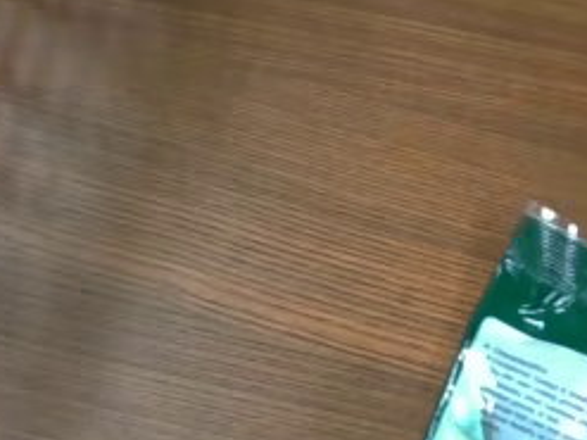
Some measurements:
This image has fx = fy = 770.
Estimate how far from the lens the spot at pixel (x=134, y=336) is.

29.9 centimetres

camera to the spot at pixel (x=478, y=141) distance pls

30.7 centimetres

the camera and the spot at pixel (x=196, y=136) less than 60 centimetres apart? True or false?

true

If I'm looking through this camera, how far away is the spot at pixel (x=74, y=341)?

30.1 centimetres

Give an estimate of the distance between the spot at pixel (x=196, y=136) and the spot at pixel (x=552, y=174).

14.4 centimetres

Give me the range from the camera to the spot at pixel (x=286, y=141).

31.3 centimetres

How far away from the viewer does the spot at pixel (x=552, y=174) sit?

30.1 centimetres

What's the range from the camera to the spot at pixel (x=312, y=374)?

29.0 centimetres

